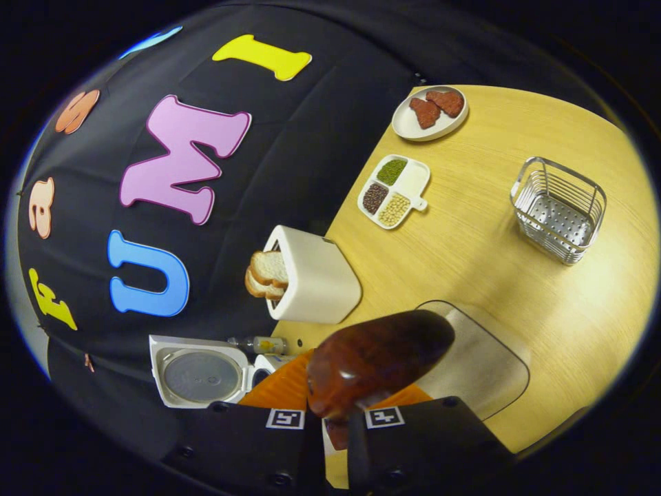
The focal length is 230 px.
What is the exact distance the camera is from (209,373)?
1.233 feet

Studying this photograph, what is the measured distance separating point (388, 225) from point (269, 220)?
0.357 meters

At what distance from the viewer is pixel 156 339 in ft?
0.973

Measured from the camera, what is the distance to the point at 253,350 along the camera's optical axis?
0.571 m

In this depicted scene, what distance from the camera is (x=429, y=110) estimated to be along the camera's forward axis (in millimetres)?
356

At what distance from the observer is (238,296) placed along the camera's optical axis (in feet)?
2.240

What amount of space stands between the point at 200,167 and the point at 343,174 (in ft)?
1.360

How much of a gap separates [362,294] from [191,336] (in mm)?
651

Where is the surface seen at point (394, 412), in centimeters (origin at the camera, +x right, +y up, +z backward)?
(2.5, -7.1, -5.9)

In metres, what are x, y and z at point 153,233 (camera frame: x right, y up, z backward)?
(-0.506, 0.050, -0.479)

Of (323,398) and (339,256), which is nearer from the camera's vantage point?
(323,398)

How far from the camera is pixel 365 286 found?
43.3 centimetres

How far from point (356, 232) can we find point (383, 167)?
0.597ft

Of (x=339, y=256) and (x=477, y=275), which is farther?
(x=339, y=256)

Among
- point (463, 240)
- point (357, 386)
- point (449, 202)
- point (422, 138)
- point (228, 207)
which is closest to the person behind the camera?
point (357, 386)

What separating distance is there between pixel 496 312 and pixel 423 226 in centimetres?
20.4

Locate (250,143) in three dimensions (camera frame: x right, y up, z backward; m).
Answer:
(-0.212, 0.315, -0.499)

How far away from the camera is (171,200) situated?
1.546 feet

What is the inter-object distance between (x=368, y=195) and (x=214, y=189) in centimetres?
40.1

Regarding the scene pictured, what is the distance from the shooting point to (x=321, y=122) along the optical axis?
1.774ft

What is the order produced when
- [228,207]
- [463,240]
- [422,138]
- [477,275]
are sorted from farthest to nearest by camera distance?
1. [228,207]
2. [422,138]
3. [463,240]
4. [477,275]

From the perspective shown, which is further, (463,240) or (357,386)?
(463,240)

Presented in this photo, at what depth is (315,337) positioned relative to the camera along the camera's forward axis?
20.60 inches
